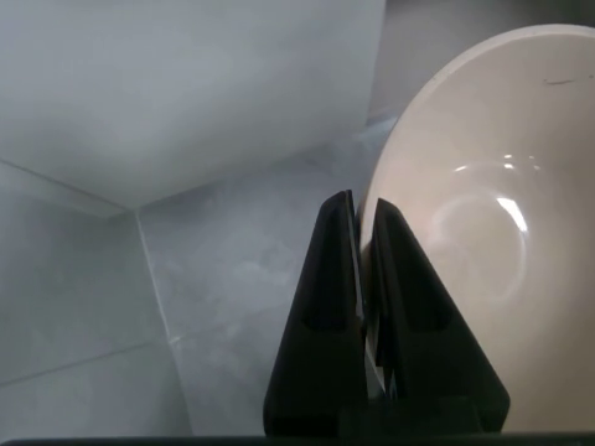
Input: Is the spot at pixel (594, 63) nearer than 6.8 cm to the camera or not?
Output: No.
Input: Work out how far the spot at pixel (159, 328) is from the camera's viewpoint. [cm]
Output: It's roughly 68.9 cm from the lens.
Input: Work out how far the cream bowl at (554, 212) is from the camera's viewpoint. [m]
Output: Close to 0.153 m.
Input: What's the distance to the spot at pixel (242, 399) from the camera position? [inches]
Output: Approximately 27.3 in.
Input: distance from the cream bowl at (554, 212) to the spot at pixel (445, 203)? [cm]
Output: roughly 4.4 cm
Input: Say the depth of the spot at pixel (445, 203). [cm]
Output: 15.6 cm or so.
